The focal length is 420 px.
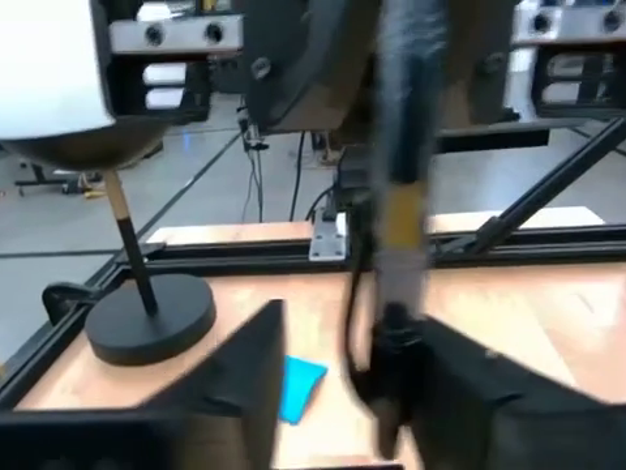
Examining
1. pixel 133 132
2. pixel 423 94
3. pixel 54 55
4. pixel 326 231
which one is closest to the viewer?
pixel 423 94

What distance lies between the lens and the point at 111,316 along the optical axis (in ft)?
1.618

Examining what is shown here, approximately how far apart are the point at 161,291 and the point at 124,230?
11.4 centimetres

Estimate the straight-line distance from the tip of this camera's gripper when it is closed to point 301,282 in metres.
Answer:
0.469

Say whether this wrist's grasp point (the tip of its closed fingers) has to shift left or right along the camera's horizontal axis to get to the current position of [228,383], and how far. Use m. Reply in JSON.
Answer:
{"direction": "left", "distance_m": 0.018}

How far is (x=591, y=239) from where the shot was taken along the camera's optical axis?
1.965 feet

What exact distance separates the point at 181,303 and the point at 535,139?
0.902 metres

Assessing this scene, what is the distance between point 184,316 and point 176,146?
502.8 centimetres

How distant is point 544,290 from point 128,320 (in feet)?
1.625

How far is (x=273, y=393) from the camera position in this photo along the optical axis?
0.265 ft

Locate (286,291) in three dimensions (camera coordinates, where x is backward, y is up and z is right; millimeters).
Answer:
(-559, -75, -36)

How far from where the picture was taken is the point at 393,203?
77 millimetres

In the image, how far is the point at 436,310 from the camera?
19.61 inches

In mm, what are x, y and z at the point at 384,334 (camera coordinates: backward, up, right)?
(-85, -20, 14)

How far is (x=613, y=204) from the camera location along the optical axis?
8.858 ft

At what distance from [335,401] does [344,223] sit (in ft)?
1.102

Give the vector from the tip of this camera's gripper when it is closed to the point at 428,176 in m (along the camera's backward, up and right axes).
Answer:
(0.034, 0.030, 0.015)

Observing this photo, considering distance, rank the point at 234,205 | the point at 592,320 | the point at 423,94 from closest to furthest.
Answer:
1. the point at 423,94
2. the point at 592,320
3. the point at 234,205

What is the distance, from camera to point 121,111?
5.74 inches

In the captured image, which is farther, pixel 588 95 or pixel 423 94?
pixel 588 95

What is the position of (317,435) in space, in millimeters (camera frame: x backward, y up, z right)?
(-354, -169, 3)

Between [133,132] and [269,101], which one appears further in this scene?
[133,132]

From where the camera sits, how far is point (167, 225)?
9.747ft

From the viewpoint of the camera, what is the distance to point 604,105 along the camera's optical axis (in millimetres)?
135

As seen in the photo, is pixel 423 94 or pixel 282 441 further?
pixel 282 441

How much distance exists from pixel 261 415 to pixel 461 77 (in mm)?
103

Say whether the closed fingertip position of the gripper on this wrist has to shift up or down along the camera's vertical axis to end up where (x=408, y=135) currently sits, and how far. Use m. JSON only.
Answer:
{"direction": "up", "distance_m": 0.037}
